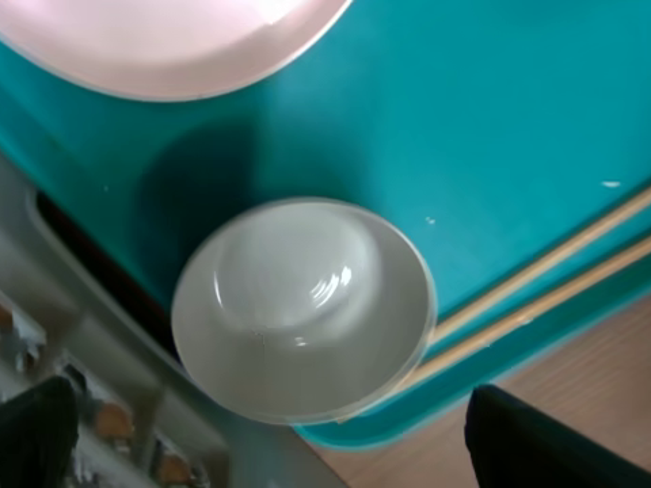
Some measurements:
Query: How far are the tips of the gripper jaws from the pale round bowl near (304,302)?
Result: 0.154 metres
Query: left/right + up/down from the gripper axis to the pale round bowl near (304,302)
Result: right: 0.017 metres and down: 0.066 metres
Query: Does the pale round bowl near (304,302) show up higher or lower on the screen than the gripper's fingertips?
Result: higher
